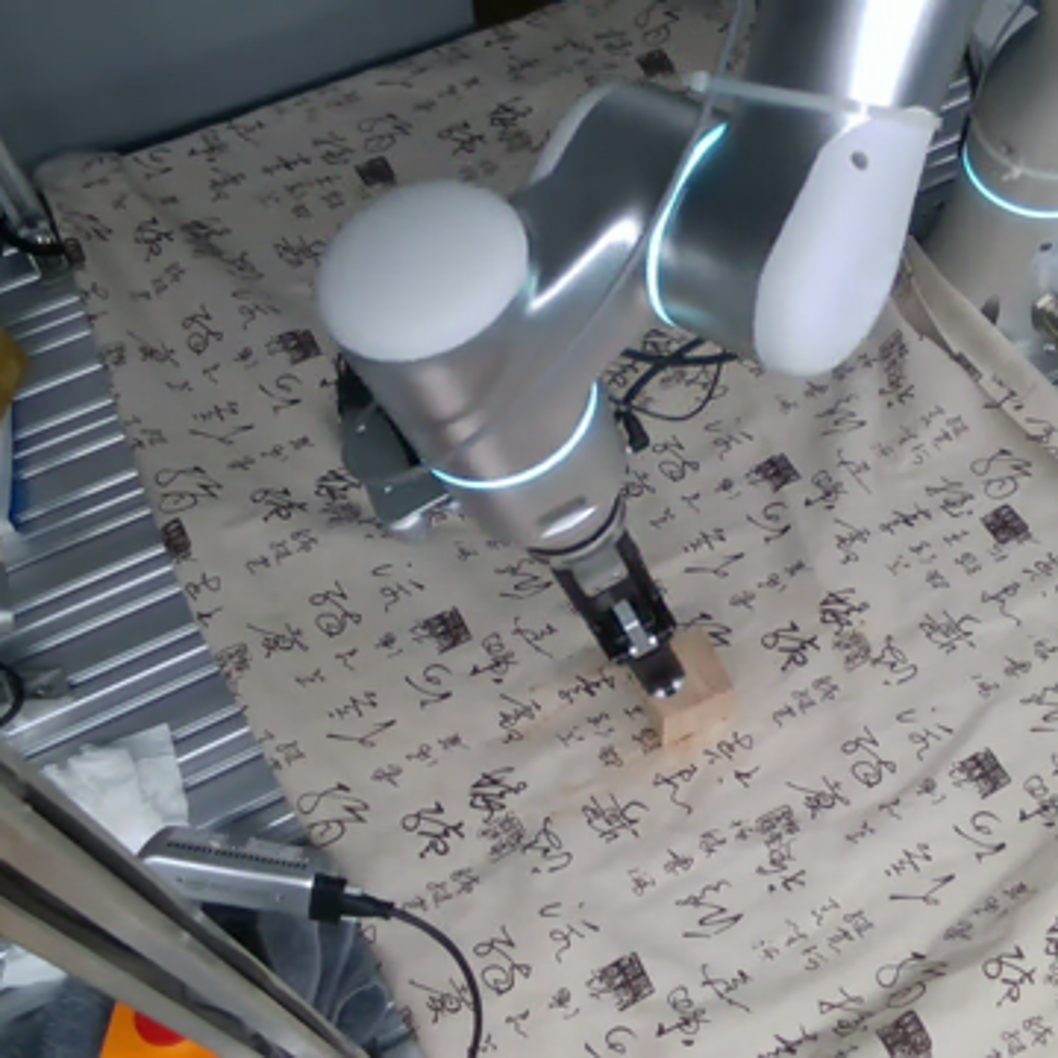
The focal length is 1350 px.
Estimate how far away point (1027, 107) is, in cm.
99.9
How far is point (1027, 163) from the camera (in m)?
1.036
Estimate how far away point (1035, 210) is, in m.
1.074
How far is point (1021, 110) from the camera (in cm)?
100.4
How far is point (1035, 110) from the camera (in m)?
0.995
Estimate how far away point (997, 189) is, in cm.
107.5
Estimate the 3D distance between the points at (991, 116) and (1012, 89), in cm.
3.5
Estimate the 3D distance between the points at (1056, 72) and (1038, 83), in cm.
1.9
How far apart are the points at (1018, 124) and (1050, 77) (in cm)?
5.1
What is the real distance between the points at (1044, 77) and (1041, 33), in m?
0.032
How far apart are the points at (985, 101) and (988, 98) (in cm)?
0.6
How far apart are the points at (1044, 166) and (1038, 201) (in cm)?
3.8
